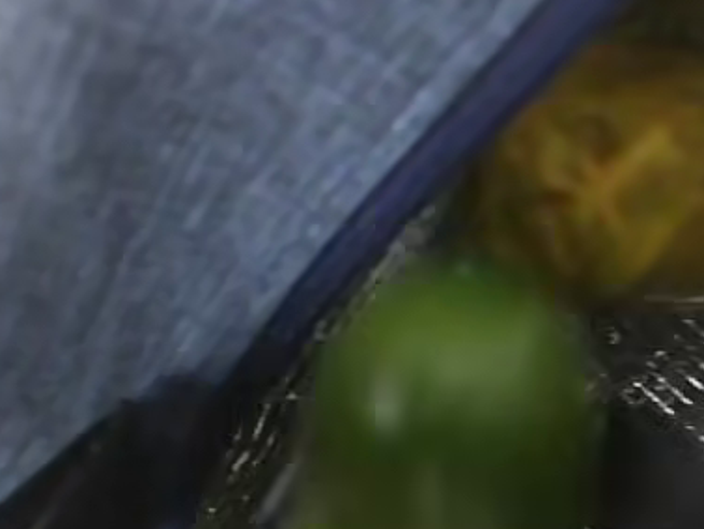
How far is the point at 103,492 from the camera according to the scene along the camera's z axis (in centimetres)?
10.5

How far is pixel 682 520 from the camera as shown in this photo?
0.10 meters

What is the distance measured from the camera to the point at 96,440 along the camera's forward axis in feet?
0.35

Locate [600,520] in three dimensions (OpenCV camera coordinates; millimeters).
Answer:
(34, 35, 124)

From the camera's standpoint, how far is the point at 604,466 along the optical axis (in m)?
0.12

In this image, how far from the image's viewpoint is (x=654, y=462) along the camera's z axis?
0.339ft

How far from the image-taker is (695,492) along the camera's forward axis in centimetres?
9.4

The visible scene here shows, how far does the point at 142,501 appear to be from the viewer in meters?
0.12

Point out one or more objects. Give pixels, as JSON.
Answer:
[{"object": "pear", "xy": [637, 174]}]

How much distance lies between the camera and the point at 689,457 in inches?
3.99
